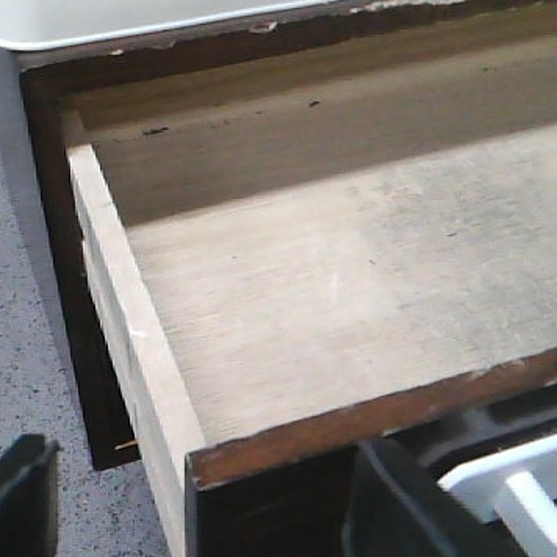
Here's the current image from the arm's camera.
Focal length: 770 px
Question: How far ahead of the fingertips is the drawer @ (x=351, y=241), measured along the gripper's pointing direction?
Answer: 206 millimeters

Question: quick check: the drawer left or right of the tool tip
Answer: right

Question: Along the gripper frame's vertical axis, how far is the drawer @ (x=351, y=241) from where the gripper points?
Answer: 28 millimeters down

